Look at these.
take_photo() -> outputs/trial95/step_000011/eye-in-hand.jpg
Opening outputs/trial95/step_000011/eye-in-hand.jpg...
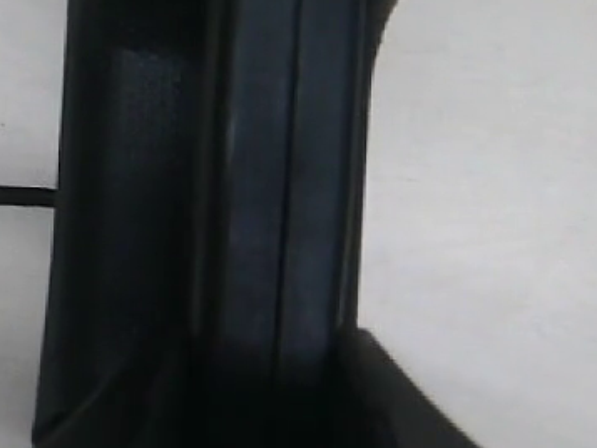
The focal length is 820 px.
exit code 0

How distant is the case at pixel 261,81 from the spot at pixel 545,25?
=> Approximately 10.1 inches
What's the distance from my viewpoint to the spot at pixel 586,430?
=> Approximately 14.0 inches
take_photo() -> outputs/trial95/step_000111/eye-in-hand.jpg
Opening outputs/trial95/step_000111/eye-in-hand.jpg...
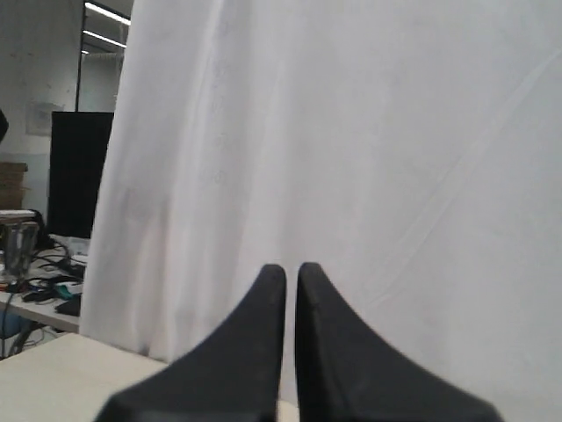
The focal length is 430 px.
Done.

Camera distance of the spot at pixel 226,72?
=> Approximately 32.5 inches
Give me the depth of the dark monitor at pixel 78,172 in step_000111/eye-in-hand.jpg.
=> Approximately 50.6 inches
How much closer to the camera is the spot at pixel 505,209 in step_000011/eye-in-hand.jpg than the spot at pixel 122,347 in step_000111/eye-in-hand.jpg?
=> 24.5 inches
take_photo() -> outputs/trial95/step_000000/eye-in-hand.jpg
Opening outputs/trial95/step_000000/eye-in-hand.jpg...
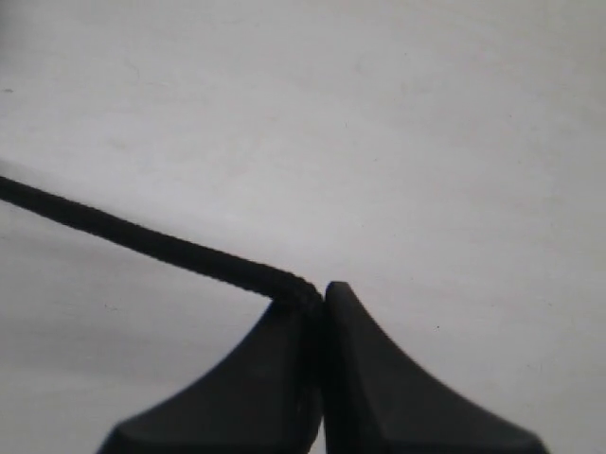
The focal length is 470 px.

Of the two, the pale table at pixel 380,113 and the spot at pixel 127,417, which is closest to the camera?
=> The spot at pixel 127,417
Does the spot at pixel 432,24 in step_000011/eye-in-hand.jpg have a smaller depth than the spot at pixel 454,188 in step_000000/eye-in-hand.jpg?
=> Yep
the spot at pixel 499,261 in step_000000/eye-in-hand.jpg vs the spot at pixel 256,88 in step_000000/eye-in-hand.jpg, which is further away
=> The spot at pixel 499,261 in step_000000/eye-in-hand.jpg
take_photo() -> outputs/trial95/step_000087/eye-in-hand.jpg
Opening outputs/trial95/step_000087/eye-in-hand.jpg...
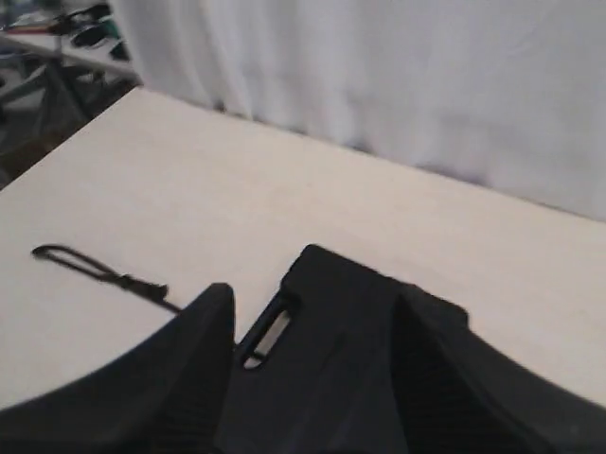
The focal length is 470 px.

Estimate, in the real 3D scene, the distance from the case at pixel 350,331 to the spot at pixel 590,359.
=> Approximately 10.7 inches
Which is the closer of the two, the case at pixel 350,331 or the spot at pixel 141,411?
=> The spot at pixel 141,411
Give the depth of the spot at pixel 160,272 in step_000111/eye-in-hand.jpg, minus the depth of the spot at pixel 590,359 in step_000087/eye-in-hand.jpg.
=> 15.4 inches
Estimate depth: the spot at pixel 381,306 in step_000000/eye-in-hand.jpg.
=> Approximately 13.7 inches
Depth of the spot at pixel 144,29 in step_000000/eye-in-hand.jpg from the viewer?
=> Approximately 10.9 inches
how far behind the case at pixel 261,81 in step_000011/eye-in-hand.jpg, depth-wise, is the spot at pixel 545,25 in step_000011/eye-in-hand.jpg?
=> Approximately 9.0 inches
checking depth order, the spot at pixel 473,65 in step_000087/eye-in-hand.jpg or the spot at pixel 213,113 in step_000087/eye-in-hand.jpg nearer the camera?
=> The spot at pixel 473,65 in step_000087/eye-in-hand.jpg
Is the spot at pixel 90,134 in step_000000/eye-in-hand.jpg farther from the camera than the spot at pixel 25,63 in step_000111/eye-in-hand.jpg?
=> Nope
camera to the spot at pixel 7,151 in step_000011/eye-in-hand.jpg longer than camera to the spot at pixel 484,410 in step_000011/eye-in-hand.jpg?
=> Nope
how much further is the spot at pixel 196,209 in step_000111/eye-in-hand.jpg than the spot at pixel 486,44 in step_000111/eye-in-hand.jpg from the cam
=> Approximately 7.6 inches
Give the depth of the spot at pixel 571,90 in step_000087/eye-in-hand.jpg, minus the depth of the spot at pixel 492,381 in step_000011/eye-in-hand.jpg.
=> 8.4 inches
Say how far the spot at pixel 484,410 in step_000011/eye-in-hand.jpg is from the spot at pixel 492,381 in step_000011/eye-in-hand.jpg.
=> Approximately 0.5 inches
